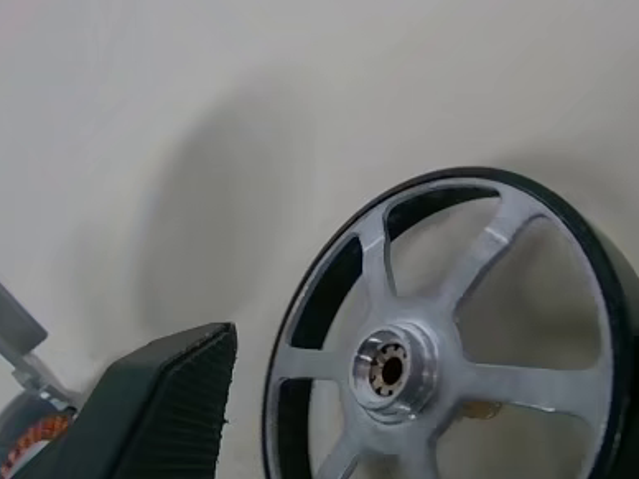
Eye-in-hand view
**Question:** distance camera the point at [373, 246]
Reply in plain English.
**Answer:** 119 mm or so.

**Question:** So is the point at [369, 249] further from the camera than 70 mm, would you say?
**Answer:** yep

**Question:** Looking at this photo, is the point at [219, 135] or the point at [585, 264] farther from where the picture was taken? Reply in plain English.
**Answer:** It would be the point at [219, 135].

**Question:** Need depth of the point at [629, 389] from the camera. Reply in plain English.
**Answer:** Estimated at 82 mm.

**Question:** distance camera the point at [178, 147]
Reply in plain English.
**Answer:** About 248 mm.

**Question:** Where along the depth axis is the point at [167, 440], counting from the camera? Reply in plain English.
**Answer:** Maybe 73 mm.

